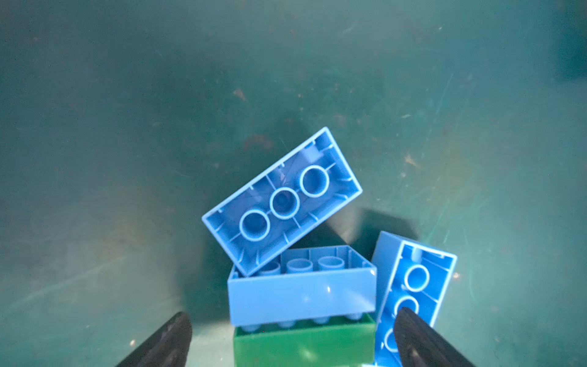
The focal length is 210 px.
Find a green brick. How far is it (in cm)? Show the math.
Location: (339, 343)
Endpoints: (234, 352), (374, 338)
Apparent size = sqrt((374 - 234)**2 + (352 - 338)**2) = 141 px
Real size ~ 6.0 cm
Distance from the camera = focal length * real size / apparent size = 210 * 6.0 / 141 = 8.9 cm
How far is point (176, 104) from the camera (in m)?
0.099
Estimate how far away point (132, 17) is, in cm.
9.3
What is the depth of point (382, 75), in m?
0.110
